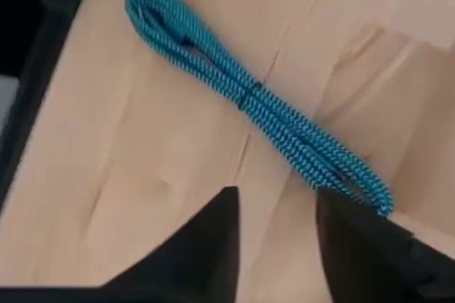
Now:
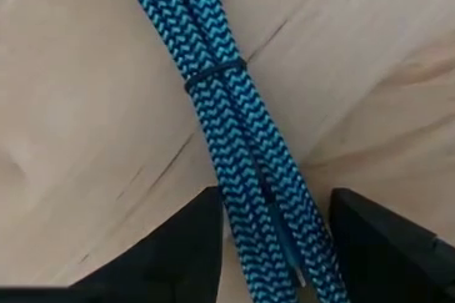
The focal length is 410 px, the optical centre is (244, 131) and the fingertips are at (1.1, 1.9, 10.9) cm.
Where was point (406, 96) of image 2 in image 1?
[351, 69]
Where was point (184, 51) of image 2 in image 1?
[230, 92]
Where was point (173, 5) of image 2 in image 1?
[215, 73]
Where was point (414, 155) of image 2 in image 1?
[366, 98]
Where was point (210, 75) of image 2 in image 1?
[247, 96]
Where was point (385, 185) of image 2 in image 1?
[357, 121]
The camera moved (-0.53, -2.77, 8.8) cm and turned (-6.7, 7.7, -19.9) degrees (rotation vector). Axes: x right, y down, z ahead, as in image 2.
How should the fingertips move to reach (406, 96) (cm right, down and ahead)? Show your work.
In image 1: (351, 69)
Lens distortion: small
With the camera's turn undone = (351, 69) rotated by (6.7, -7.7, 19.9) degrees = (319, 53)
Shift in x = 319 - 406 = -87 px
Pixels from centre = 319 - 244 = 75 px
Depth = (focal length * move right - pixels from centre * move ahead) / shift = (410 * (-0.53) - 75 * 8.8) / (-87) = (-217.3 - 660) / (-87) = -877.3 / (-87) = 10.1 cm
Right of the camera = (x - centre x) * depth / focal length = (406 - 244) * 10.1 / 410 = 4.0 cm
Down from the camera = (y - centre y) * depth / focal length = (96 - 131) * 10.1 / 410 = -0.9 cm
From the fingertips = (right, down, depth) - fingertips = (4.0, -0.9, 10.1) - (1.1, 1.9, 10.9) = (2.9, -2.8, -0.8) cm
Between the fingers? no
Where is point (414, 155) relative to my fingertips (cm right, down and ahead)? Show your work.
In image 1: (366, 98)
Lens distortion: small
With the camera's turn undone = (366, 98) rotated by (6.7, -7.7, 19.9) degrees = (322, 85)
Shift in x = 322 - 414 = -92 px
Pixels from centre = 322 - 244 = 78 px
Depth = (focal length * move right - pixels from centre * move ahead) / shift = (410 * (-0.53) - 78 * 8.8) / (-92) = (-217.3 - 686.4) / (-92) = -903.7 / (-92) = 9.8 cm
Right of the camera = (x - centre x) * depth / focal length = (414 - 244) * 9.8 / 410 = 4.1 cm
Down from the camera = (y - centre y) * depth / focal length = (155 - 131) * 9.8 / 410 = 0.6 cm
From the fingertips = (right, down, depth) - fingertips = (4.1, 0.6, 9.8) - (1.1, 1.9, 10.9) = (3.0, -1.3, -1.1) cm
Between the fingers? maybe
